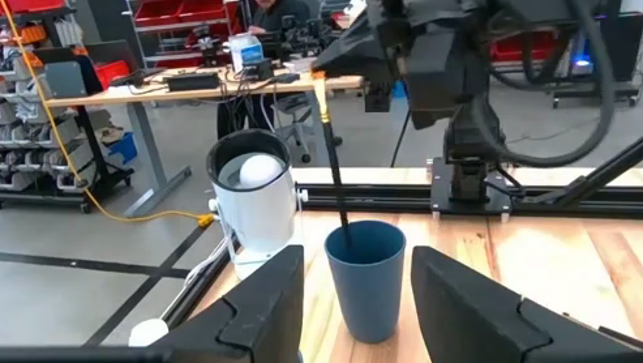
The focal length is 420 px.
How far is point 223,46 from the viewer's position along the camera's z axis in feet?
8.324

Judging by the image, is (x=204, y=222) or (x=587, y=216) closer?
(x=587, y=216)

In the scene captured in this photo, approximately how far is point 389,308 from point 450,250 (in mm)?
211

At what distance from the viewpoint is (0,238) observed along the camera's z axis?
2570 mm

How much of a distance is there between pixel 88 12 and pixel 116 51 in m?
3.016

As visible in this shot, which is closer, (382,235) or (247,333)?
(247,333)

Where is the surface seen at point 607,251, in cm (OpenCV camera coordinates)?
(38.9, 9.5, 56.7)

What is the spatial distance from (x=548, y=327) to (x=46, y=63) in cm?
282.8

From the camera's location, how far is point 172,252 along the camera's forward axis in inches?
87.91

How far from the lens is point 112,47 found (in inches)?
99.16

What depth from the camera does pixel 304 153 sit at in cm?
290.6

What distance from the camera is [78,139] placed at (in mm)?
2711

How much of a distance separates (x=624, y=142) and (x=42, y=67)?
3.597 m

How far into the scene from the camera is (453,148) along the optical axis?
647mm

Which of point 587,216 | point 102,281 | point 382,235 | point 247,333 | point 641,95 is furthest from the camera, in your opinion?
point 641,95

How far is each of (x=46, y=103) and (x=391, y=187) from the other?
2.261 m

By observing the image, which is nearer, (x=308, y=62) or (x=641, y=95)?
(x=308, y=62)

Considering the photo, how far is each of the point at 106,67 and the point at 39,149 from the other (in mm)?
797

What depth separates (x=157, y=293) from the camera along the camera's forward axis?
6.335ft

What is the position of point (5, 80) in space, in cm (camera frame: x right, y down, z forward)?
(-185.9, -59.5, 248.0)

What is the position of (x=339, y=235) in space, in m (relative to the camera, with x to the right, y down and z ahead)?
(0.020, 0.060, 0.469)

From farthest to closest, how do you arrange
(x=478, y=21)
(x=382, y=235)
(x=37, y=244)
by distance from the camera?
(x=37, y=244), (x=382, y=235), (x=478, y=21)

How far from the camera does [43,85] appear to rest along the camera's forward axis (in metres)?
2.331
